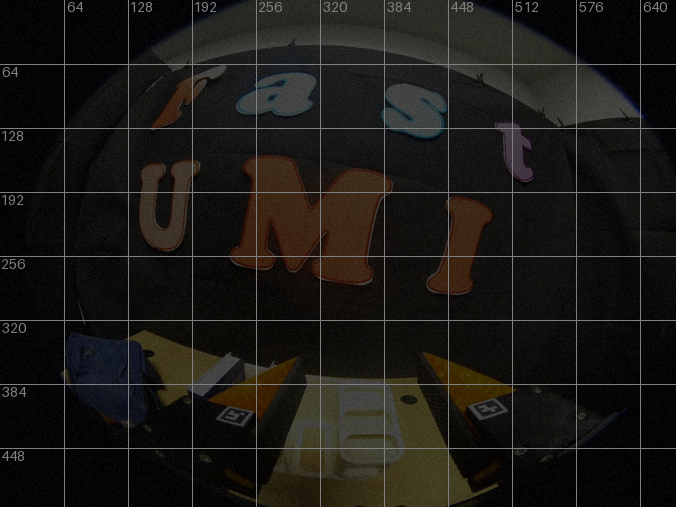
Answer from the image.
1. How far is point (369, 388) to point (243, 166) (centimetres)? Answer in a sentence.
Between point (369, 388) and point (243, 166), the distance is 65.4 cm.
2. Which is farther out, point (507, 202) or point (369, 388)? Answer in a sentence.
Measured from the camera, the farther of point (507, 202) and point (369, 388) is point (507, 202).
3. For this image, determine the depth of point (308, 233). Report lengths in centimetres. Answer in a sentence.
The camera is separated from point (308, 233) by 53.1 cm.
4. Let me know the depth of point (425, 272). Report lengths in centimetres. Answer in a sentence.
The camera sees point (425, 272) at a depth of 56.3 cm.
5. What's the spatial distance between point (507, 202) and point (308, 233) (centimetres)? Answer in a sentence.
From point (507, 202) to point (308, 233) it is 61.4 cm.
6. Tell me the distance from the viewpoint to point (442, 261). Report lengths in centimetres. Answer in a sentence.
Point (442, 261) is at a depth of 55.8 cm.
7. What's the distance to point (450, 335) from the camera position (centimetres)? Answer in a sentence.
The z-distance from the camera to point (450, 335) is 59.7 cm.
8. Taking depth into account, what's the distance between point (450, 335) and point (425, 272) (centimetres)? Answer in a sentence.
The actual distance between point (450, 335) and point (425, 272) is close to 26.1 cm.
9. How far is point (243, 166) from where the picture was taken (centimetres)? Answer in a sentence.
Seen from the camera, point (243, 166) lies at a depth of 50.9 cm.
